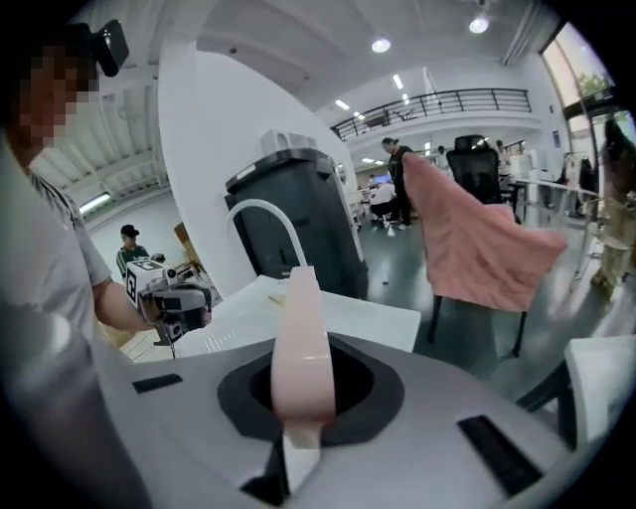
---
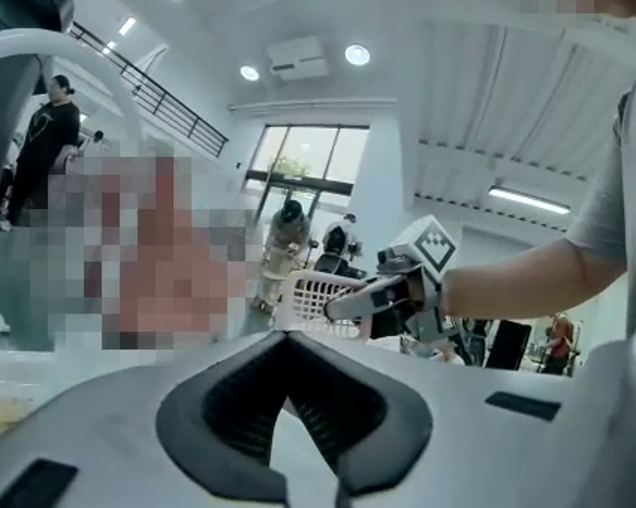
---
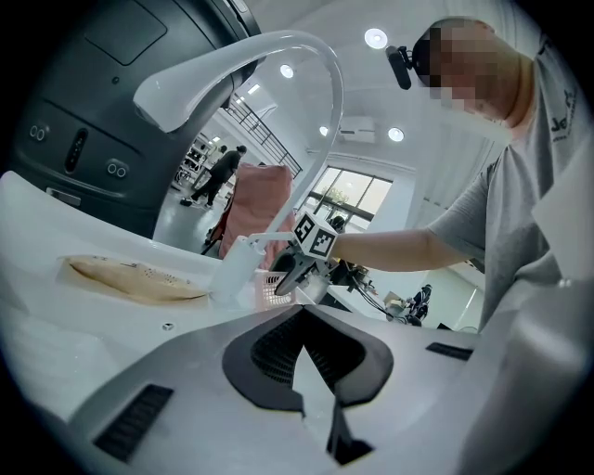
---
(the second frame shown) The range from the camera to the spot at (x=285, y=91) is 555.3 centimeters.
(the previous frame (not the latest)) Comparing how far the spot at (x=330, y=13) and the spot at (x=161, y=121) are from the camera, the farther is the spot at (x=161, y=121).
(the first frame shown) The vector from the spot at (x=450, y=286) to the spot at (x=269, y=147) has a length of 234.0 centimeters.
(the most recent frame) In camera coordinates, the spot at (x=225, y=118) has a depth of 373.9 centimeters.
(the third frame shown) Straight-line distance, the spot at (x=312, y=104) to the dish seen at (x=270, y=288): 732.6 centimeters.
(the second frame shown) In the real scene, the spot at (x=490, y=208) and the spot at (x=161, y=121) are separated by 772.1 centimeters, point to point.
